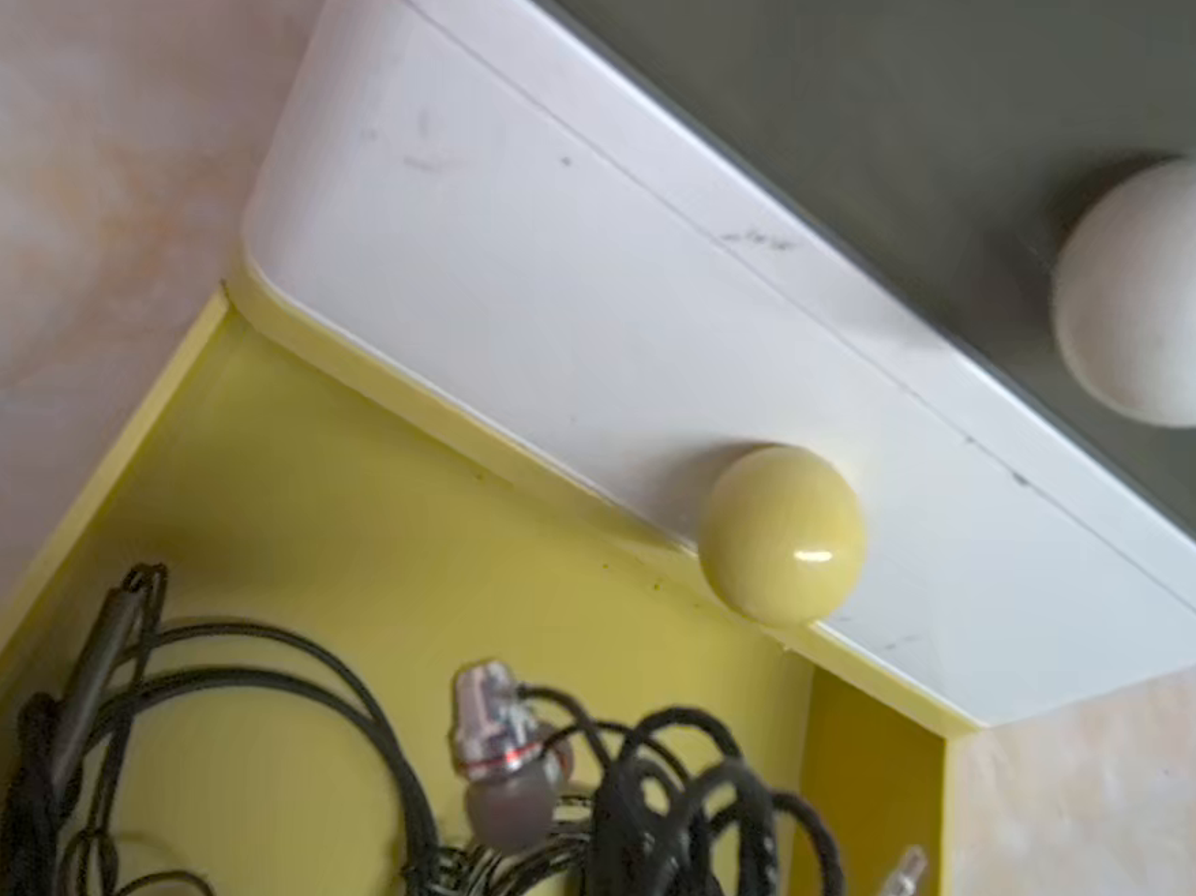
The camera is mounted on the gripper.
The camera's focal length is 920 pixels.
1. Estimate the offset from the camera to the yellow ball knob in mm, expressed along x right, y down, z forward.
[23, 10, 148]
